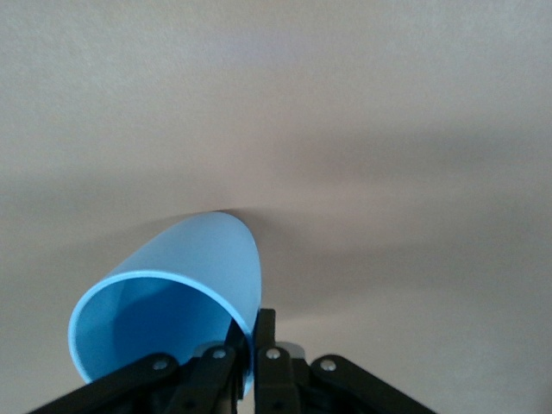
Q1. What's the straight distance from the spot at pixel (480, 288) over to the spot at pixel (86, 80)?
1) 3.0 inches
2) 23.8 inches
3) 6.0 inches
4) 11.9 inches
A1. 4

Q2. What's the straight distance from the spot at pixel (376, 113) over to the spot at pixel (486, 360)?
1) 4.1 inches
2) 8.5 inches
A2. 2

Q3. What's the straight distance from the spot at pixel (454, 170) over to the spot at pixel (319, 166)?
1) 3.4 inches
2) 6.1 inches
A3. 1

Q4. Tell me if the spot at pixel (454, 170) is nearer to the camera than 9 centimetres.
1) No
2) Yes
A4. 1

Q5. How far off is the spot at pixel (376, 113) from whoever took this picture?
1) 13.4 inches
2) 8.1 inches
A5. 2

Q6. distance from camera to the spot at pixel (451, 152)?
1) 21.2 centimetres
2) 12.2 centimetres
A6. 1

